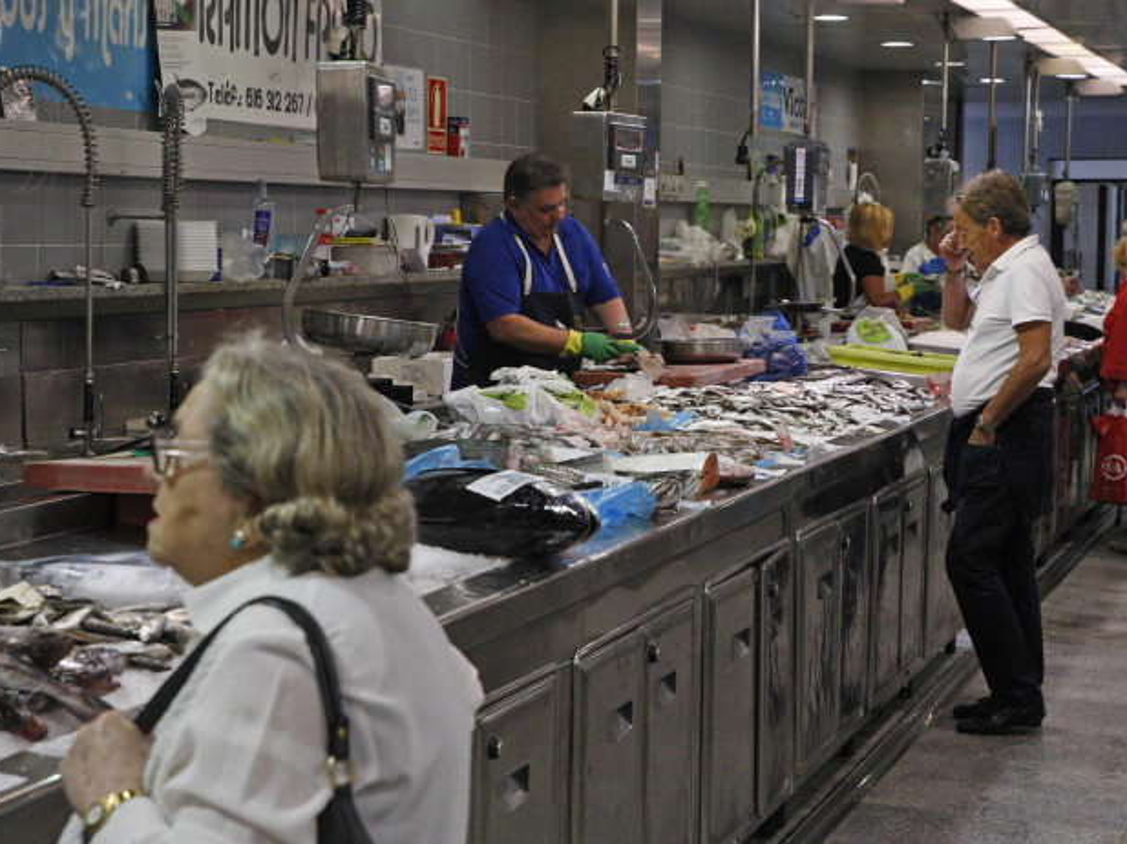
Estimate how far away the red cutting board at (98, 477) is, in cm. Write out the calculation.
Opposite edges: (22, 474), (155, 474)
Real size: about 26.6 cm
Apparent size = 155 - 22 = 133 px
Focal length: about 1610 px
Distance = focal length * real size / apparent size = 1610 * 26.6 / 133 = 322.0 cm
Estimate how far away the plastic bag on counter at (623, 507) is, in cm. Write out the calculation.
Opposite edges: (592, 506), (657, 493)
Real size: about 14.1 cm
Apparent size = sqrt((657 - 592)^2 + (506 - 493)^2) = 66 px
Distance = focal length * real size / apparent size = 1610 * 14.1 / 66 = 344.0 cm
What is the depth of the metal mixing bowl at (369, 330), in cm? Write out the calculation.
Opposite edges: (301, 327), (435, 342)
Real size: about 33.5 cm
Apparent size = sqrt((435 - 301)^2 + (342 - 327)^2) = 135 px
Distance = focal length * real size / apparent size = 1610 * 33.5 / 135 = 399.5 cm
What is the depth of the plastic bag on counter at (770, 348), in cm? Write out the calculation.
Opposite edges: (754, 315), (787, 379)
Real size: about 28.0 cm
Apparent size = sqrt((787 - 754)^2 + (379 - 315)^2) = 72 px
Distance = focal length * real size / apparent size = 1610 * 28.0 / 72 = 626.1 cm
